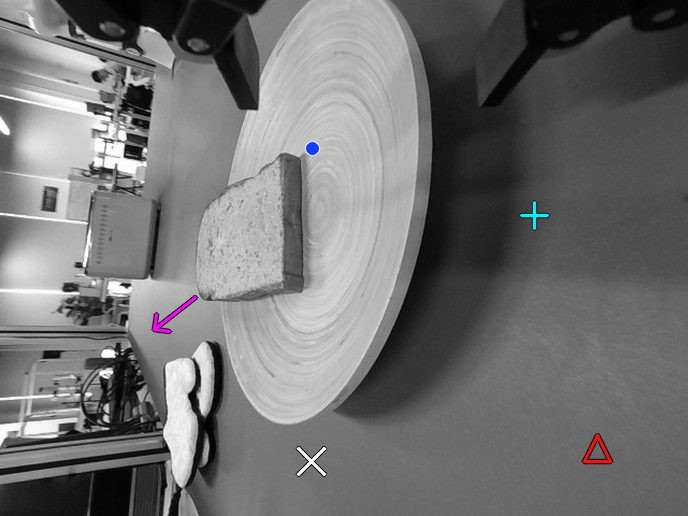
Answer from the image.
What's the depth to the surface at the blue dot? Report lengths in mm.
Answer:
344 mm
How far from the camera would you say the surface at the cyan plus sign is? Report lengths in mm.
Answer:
172 mm
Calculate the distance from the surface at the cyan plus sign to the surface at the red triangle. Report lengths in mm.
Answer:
89 mm
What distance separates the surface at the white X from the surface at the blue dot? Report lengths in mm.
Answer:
247 mm
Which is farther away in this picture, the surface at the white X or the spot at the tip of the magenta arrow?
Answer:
The spot at the tip of the magenta arrow
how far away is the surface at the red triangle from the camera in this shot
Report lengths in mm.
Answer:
143 mm
